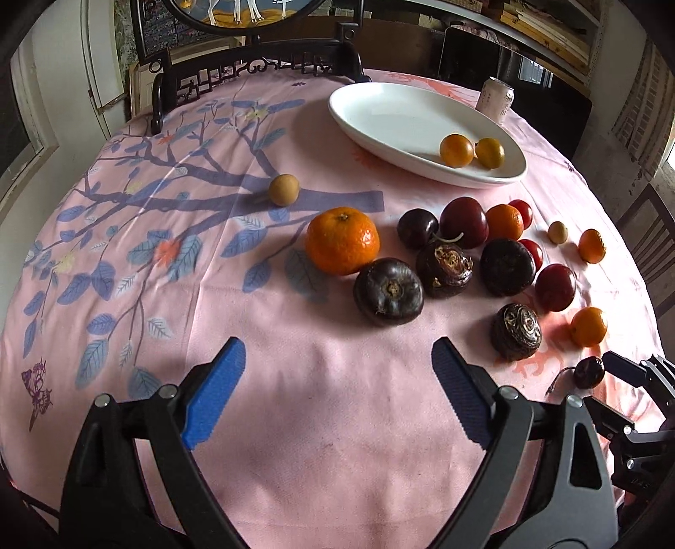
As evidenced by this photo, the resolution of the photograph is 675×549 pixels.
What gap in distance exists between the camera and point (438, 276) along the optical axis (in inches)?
6.07

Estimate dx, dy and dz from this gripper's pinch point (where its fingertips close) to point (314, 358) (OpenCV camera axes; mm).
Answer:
(-13, 15, 6)

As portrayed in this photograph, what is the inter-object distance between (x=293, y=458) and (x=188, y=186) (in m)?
0.239

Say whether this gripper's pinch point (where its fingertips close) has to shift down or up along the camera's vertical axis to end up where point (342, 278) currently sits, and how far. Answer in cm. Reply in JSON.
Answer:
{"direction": "up", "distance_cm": 2.9}

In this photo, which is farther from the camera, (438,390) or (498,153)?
(498,153)

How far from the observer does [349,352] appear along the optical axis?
0.460 ft

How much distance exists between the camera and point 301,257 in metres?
0.174

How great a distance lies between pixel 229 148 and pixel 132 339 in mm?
220

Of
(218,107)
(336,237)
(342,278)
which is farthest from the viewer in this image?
(218,107)

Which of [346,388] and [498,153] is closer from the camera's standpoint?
[346,388]

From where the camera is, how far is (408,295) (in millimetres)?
142

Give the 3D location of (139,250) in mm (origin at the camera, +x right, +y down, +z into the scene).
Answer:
(-162, -14, 167)

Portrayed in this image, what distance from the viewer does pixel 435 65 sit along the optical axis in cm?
80.9

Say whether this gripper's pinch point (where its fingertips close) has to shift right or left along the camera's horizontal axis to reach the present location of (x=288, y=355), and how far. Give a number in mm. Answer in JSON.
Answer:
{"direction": "left", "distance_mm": 27}

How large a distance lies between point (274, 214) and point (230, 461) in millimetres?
170

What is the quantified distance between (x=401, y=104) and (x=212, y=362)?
39.7 centimetres

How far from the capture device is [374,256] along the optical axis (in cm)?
15.5

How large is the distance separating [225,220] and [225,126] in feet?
0.597

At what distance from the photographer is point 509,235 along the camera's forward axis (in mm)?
173

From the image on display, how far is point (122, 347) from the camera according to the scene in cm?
12.2

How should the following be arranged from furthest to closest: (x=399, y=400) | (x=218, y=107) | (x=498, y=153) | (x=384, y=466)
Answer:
1. (x=218, y=107)
2. (x=498, y=153)
3. (x=399, y=400)
4. (x=384, y=466)

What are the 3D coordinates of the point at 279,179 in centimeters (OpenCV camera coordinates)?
(-4.4, -6.7, 18.5)

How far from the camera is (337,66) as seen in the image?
0.401 metres

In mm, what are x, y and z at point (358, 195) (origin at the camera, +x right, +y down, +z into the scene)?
(17, -61, 211)

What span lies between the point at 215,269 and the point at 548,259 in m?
0.292

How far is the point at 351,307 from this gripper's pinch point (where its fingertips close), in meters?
0.029

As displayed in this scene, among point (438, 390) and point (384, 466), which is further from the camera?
point (438, 390)
